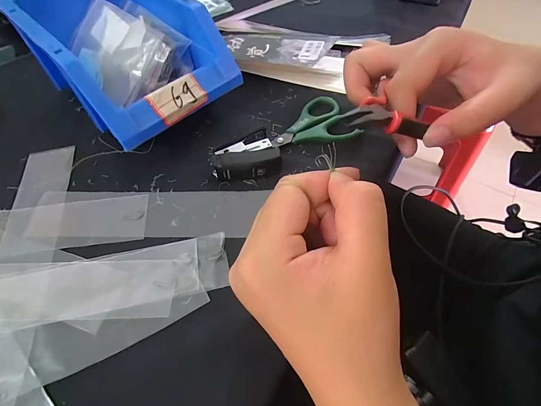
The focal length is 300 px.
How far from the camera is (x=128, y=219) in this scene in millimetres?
229

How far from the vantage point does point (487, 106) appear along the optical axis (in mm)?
175

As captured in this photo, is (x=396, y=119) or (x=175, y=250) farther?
(x=175, y=250)

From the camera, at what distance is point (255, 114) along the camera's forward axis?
0.962 feet

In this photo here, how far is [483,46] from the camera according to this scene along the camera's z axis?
19.2 cm

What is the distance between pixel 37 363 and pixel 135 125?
167 mm

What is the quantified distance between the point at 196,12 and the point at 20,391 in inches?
11.32

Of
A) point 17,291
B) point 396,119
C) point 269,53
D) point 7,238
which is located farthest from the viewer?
point 269,53

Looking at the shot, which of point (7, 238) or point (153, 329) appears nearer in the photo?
point (153, 329)

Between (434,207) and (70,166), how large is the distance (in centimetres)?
45.1

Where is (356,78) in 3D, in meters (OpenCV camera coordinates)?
(0.064, -0.092, 0.222)

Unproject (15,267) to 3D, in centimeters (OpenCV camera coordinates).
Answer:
(-17.5, 4.4, 20.7)

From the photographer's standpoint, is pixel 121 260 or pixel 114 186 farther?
pixel 114 186

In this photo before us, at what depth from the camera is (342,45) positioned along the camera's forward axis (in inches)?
12.93

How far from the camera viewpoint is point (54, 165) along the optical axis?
0.258m

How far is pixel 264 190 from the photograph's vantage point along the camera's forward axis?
0.235 metres

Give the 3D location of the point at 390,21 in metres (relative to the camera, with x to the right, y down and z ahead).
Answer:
(0.152, -0.229, 0.380)

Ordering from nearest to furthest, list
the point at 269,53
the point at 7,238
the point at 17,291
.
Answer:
the point at 17,291
the point at 7,238
the point at 269,53

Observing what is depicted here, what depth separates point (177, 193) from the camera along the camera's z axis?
0.240 m

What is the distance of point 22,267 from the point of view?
207mm

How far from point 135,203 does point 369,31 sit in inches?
13.09

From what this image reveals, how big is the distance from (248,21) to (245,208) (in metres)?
0.270

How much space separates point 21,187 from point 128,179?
0.086 m
